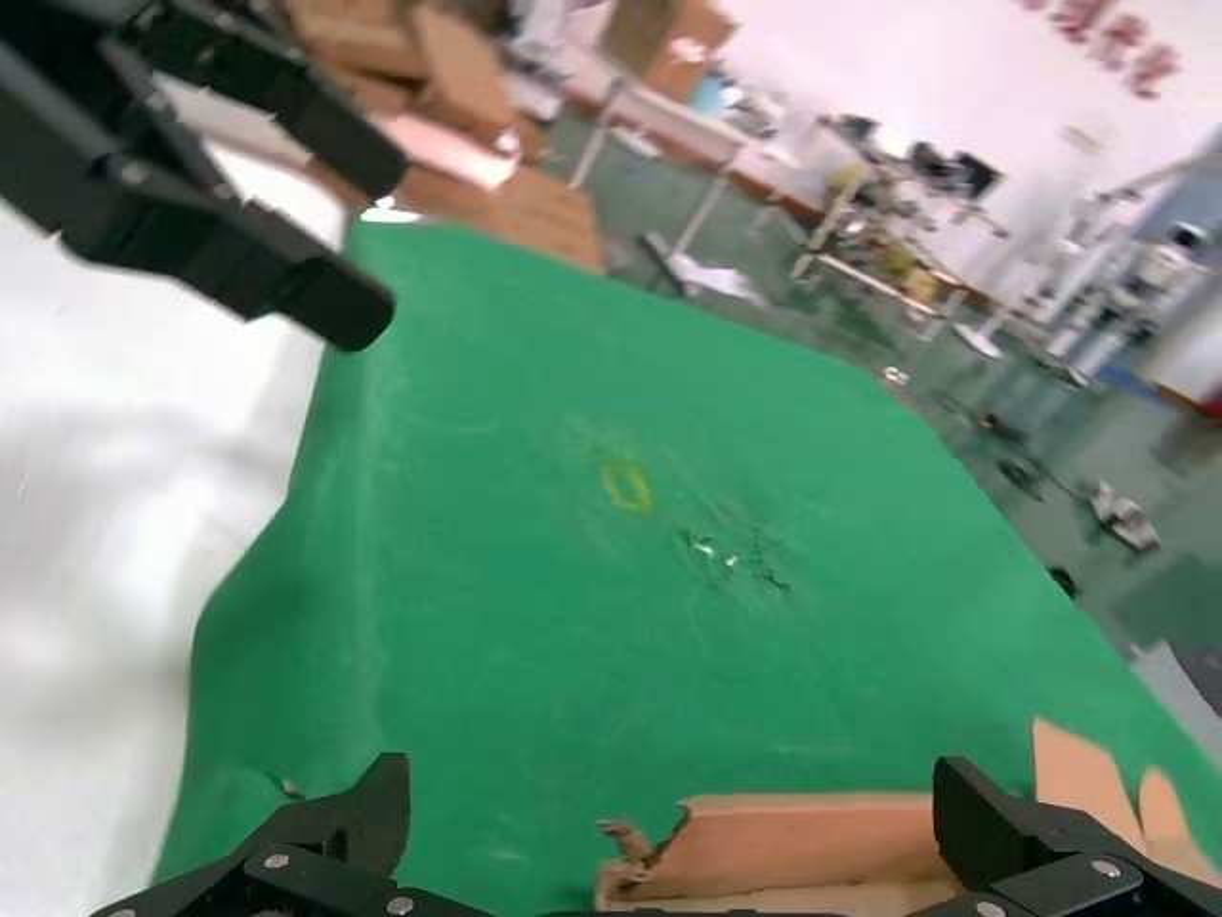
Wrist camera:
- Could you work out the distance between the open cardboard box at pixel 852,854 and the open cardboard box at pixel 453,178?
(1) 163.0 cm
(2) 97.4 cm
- 1
